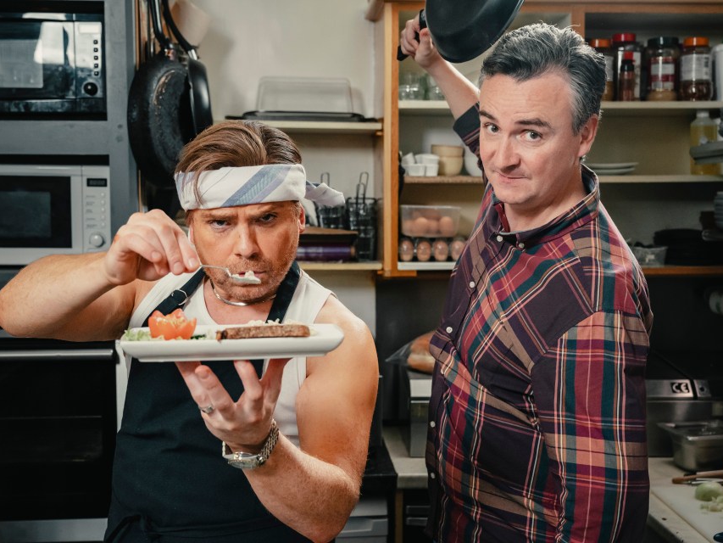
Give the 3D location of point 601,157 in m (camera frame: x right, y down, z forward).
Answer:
(1.11, -0.53, 3.50)

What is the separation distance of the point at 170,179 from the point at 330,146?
1.07 m

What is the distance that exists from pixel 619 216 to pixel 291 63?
1.68m

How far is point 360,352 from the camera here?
1705 millimetres

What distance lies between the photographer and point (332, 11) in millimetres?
3475

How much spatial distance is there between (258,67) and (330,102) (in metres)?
0.37

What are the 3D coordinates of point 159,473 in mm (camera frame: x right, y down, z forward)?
(-439, 438, 1648)

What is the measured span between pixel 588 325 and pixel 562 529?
1.44ft

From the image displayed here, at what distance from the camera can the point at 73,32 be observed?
2470mm

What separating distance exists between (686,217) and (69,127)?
2.71 metres

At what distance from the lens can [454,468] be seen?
1.92 m

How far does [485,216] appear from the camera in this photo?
2.05 meters

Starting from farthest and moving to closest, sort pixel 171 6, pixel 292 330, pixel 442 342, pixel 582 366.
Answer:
pixel 171 6, pixel 442 342, pixel 582 366, pixel 292 330

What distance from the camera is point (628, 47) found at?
3.15m

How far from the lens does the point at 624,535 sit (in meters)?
1.59

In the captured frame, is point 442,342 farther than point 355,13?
No

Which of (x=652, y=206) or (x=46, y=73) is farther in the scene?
(x=652, y=206)

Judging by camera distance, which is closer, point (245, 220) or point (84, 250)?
point (245, 220)

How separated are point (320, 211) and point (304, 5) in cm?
97

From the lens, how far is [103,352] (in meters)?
2.51

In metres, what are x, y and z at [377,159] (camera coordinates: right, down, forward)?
(0.07, -0.50, 3.37)

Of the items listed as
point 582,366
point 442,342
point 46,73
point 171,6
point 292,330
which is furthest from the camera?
point 171,6

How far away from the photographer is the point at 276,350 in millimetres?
1206
